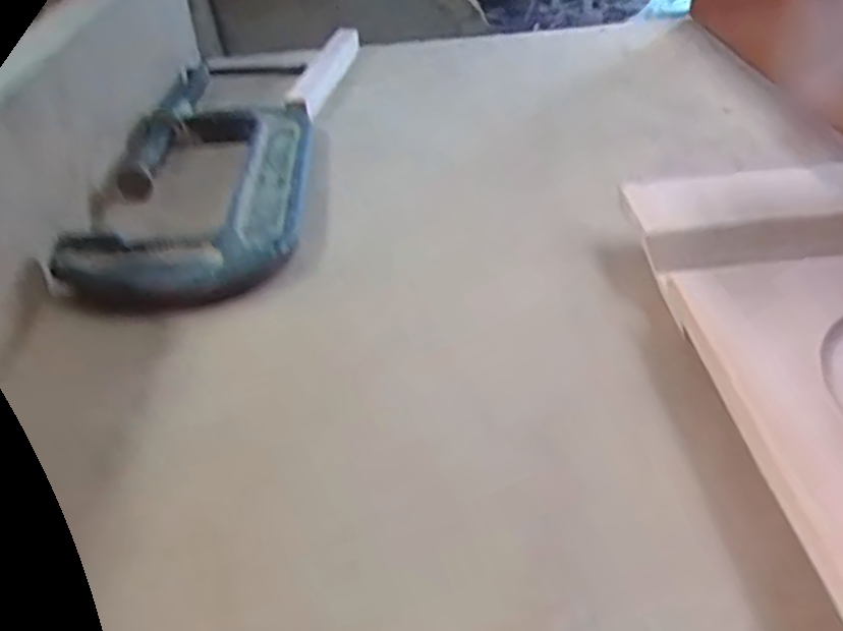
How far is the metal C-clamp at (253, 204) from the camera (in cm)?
50.9
